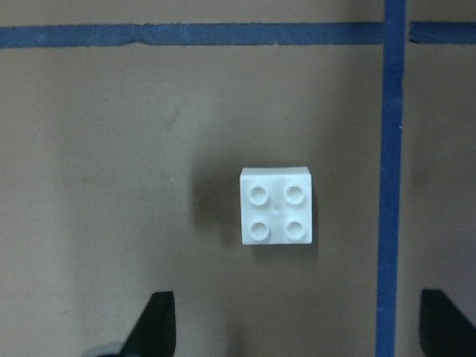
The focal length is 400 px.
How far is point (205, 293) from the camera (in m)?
0.20
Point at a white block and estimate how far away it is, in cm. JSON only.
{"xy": [277, 194], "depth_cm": 17.8}
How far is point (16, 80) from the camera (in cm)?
19.0
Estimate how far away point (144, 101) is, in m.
0.19
